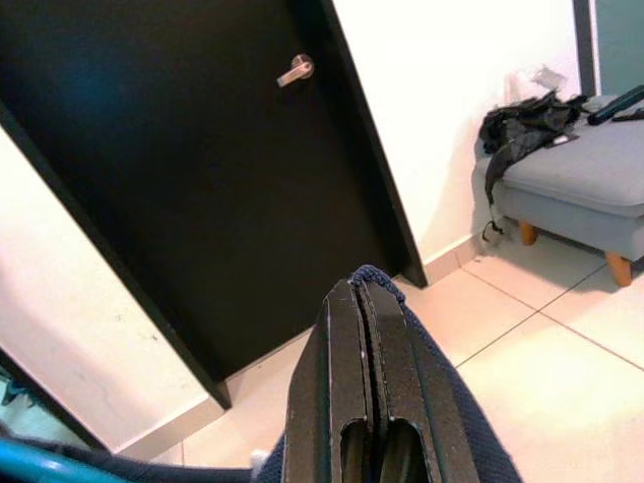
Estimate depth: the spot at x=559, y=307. Roughly 1083 mm from the viewpoint.
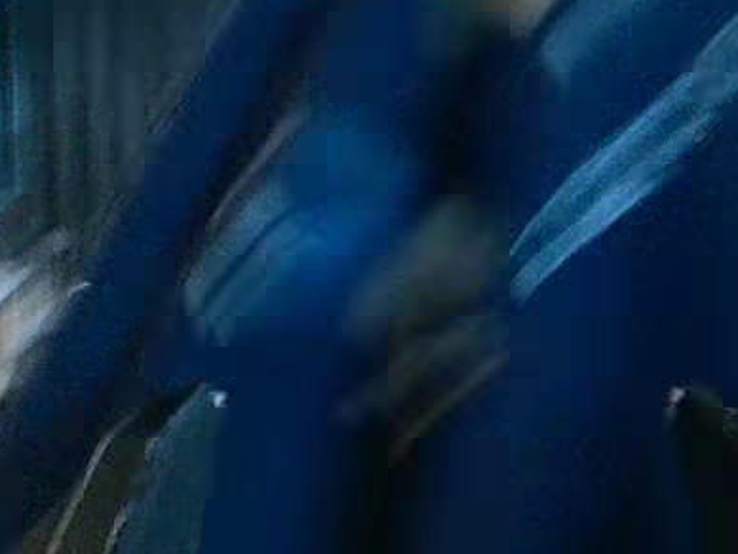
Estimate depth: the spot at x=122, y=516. Roughly 79 mm from the viewpoint.
